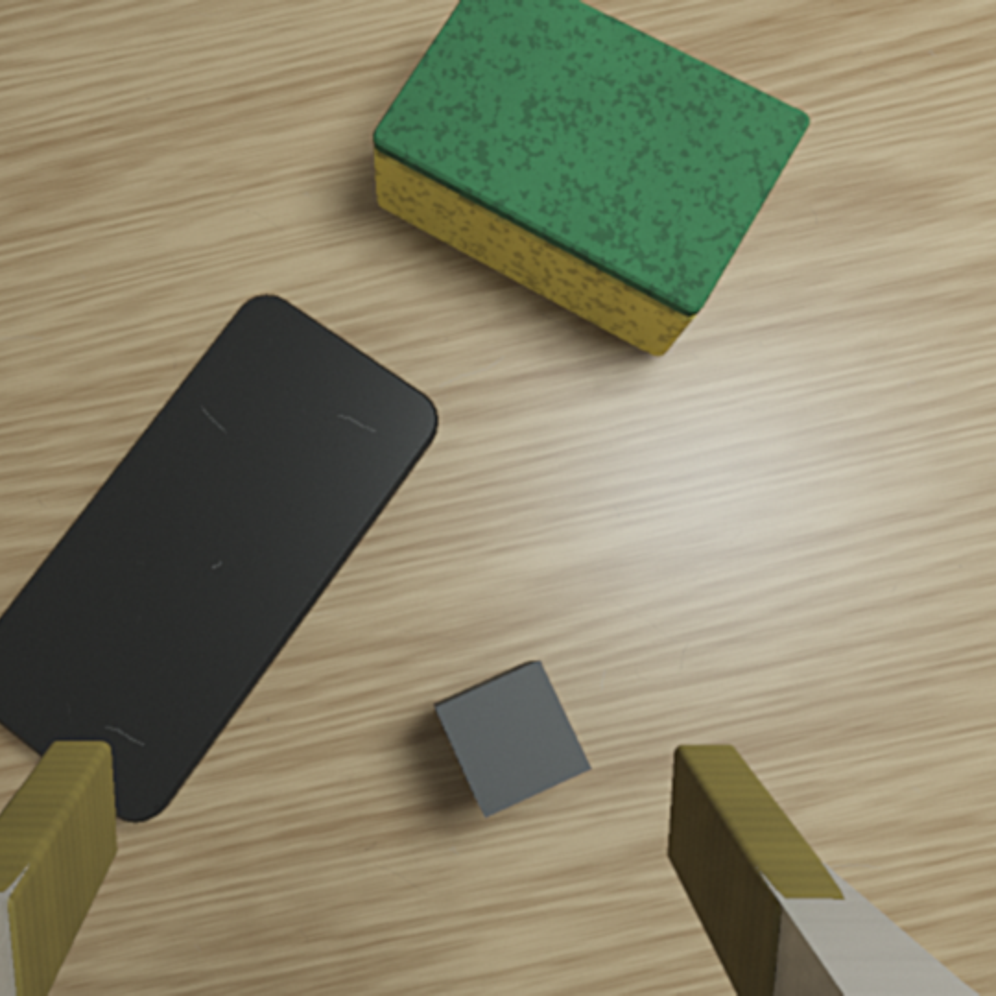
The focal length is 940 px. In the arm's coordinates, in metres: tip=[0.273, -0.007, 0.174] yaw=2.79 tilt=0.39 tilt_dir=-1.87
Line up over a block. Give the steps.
Block: at (511, 736)
Going straight down, the gripper lands at: (399, 740)
Offset right in the image ≈ 0.030 m
Offset up in the image ≈ 0.003 m
Image right, in the arm's axes = (cos(yaw), sin(yaw)) = (cos(2.79), sin(2.79)) = (-0.939, 0.344)
Image up, in the arm's axes = (-sin(yaw), cos(yaw)) = (-0.344, -0.939)
Move = offset right × image right + offset up × image up = 0.030 × (-0.939, 0.344) + 0.003 × (-0.344, -0.939) = (-0.029, 0.008) m
Target = tip + move = (0.273, -0.007) + (-0.029, 0.008) = (0.244, 0.001) m
Distance to move = √((-0.029)² + 0.008²) = 0.030 m
Lined up before moving (within 0.02 m)? 0.030 ≥ 0.02, so no
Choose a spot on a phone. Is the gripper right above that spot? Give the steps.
Phone: at (203, 552)
Going straight down, the gripper lands at: (399, 740)
Offset right in the image ≈ -0.058 m
Offset up in the image ≈ 0.054 m
Image right, in the arm's axes = (cos(yaw), sin(yaw)) = (cos(2.79), sin(2.79)) = (-0.939, 0.344)
Image up, in the arm's axes = (-sin(yaw), cos(yaw)) = (-0.344, -0.939)
Move = offset right × image right + offset up × image up = -0.058 × (-0.939, 0.344) + 0.054 × (-0.344, -0.939) = (0.036, -0.071) m
Target = tip + move = (0.273, -0.007) + (0.036, -0.071) = (0.309, -0.078) m
Distance to move = √(0.036² + (-0.071)²) = 0.080 m
Lined up (within 0.02 m)? 0.080 ≥ 0.02, so no
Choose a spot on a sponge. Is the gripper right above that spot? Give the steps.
Sponge: at (583, 161)
Going straight down, the gripper lands at: (399, 740)
Offset right in the image ≈ 0.053 m
Offset up in the image ≈ 0.161 m
Image right, in the arm's axes = (cos(yaw), sin(yaw)) = (cos(2.79), sin(2.79)) = (-0.939, 0.344)
Image up, in the arm's axes = (-sin(yaw), cos(yaw)) = (-0.344, -0.939)
Move = offset right × image right + offset up × image up = 0.053 × (-0.939, 0.344) + 0.161 × (-0.344, -0.939) = (-0.105, -0.133) m
Target = tip + move = (0.273, -0.007) + (-0.105, -0.133) = (0.168, -0.140) m
Distance to move = √((-0.105)² + (-0.133)²) = 0.169 m
Lined up (within 0.02 m)? 0.169 ≥ 0.02, so no
